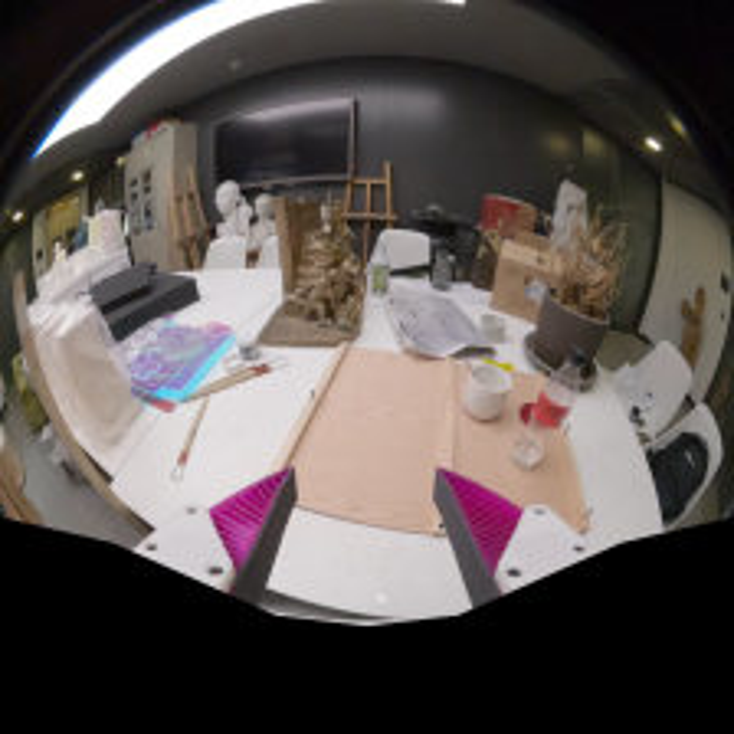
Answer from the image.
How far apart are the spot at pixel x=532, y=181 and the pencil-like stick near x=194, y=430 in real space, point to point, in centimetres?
297 centimeters.
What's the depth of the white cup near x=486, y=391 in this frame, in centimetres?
50 centimeters.
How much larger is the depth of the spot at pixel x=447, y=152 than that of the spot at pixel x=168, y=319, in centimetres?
107 centimeters.
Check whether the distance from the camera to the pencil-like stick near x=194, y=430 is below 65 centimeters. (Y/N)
Y.
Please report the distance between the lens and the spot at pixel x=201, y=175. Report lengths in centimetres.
213 centimeters.
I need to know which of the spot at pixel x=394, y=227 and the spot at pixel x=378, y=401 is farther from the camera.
The spot at pixel x=394, y=227.
